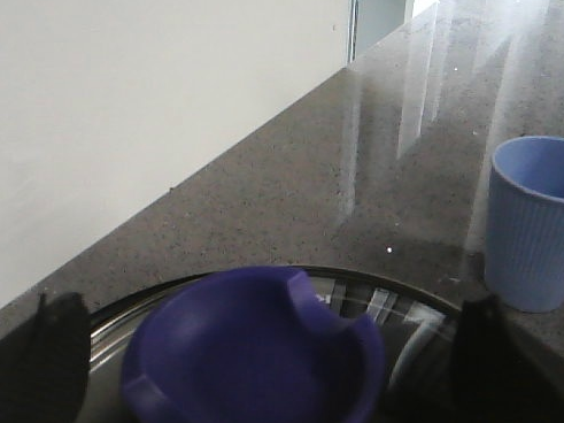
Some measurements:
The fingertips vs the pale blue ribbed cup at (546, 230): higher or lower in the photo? Lower.
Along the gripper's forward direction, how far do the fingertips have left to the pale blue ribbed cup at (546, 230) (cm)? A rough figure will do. 22 centimetres.
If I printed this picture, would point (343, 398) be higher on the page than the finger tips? No.
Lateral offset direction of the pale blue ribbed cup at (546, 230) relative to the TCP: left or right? Right.
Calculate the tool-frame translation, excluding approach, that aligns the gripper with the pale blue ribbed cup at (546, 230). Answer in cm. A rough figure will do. Right by 17 centimetres, down by 8 centimetres.
